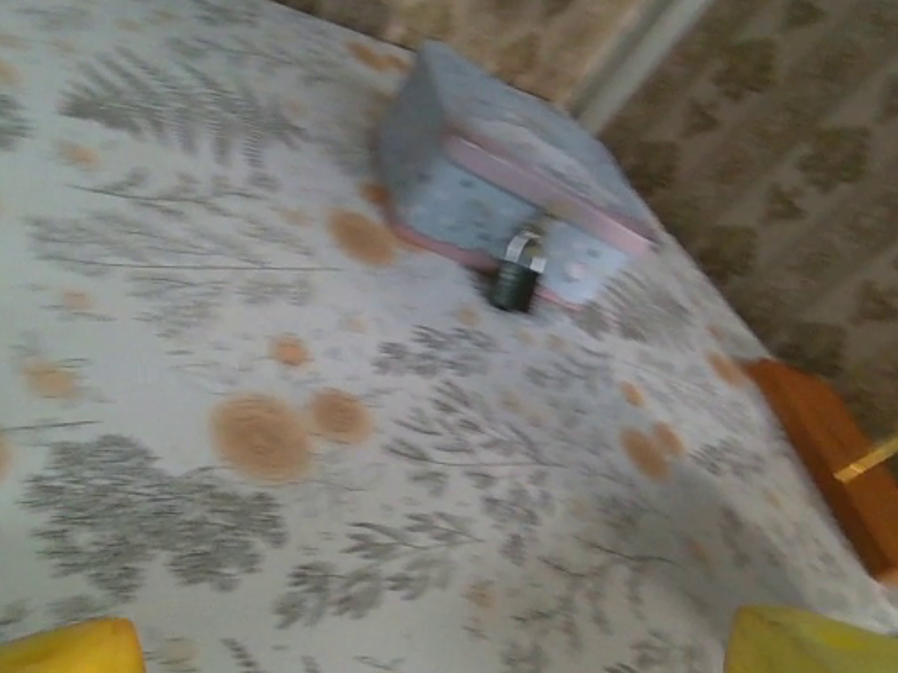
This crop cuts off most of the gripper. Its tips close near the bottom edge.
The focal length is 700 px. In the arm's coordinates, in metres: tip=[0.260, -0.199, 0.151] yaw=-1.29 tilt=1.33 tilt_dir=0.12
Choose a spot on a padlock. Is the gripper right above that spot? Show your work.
Padlock: at (515, 282)
Going straight down, the gripper lands: below the picture
Error right in the picture ≈ 0.132 m
Error up in the picture ≈ 0.324 m
Picture right, in the arm's axes = (cos(yaw), sin(yaw)) = (cos(-1.29), sin(-1.29)) = (0.277, -0.961)
Picture up, in the arm's axes = (-sin(yaw), cos(yaw)) = (0.961, 0.277)
Move = error right × picture right + error up × picture up = 0.132 × (0.277, -0.961) + 0.324 × (0.961, 0.277) = (0.348, -0.037) m
Target = tip + move = (0.260, -0.199) + (0.348, -0.037) = (0.608, -0.236) m
Length of the move = √(0.348² + (-0.037)²) = 0.350 m
Lined up (within 0.02 m)? 0.350 ≥ 0.02, so no
